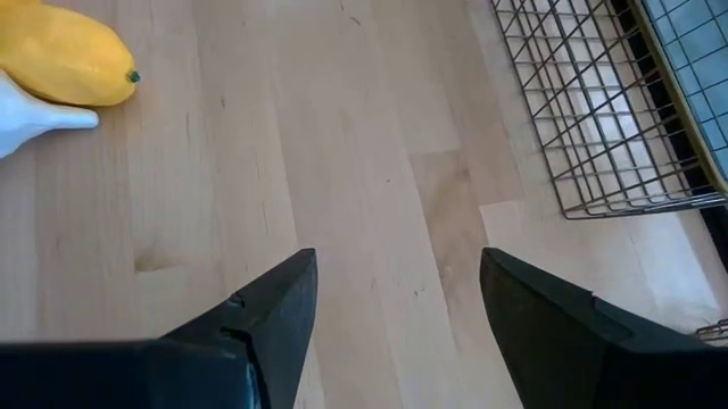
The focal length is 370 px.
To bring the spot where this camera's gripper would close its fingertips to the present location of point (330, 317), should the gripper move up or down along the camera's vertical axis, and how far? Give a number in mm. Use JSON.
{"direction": "down", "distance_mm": 53}

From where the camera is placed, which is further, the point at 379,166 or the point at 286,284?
the point at 379,166

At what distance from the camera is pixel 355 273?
0.246 meters

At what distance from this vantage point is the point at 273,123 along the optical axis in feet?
0.853

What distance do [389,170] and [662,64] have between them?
169mm

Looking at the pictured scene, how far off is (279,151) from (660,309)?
337 mm

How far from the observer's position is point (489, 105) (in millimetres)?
319

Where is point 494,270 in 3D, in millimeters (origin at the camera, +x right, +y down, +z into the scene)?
(34, 17, 96)

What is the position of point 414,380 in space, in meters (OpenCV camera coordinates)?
(0.033, 0.113, 0.237)

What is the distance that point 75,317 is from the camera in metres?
0.198

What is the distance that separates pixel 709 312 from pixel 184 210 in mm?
433

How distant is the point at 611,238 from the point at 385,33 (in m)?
0.261

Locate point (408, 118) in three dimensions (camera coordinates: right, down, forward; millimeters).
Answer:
(36, -68, 292)

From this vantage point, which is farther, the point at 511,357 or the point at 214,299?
the point at 214,299

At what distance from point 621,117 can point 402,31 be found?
0.773ft

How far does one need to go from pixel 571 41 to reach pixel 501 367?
0.326 m

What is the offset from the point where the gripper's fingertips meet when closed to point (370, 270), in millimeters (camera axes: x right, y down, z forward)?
(-6, 26, 140)

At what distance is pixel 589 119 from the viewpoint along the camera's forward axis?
0.349 meters

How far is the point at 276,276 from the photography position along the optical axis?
0.084 metres

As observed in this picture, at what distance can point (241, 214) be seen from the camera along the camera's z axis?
0.777 ft

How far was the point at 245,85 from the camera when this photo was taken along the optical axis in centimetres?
26.2

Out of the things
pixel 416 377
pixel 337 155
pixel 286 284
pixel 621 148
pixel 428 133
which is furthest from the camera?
pixel 621 148

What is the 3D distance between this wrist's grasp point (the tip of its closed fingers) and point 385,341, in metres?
0.148

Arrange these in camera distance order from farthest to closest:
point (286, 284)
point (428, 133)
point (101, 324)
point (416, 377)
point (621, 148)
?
point (621, 148) → point (428, 133) → point (416, 377) → point (101, 324) → point (286, 284)

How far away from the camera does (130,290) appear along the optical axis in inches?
8.20

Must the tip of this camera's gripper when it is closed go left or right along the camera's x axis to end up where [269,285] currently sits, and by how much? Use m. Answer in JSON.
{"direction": "left", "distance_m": 0.031}

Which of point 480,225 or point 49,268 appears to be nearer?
point 49,268
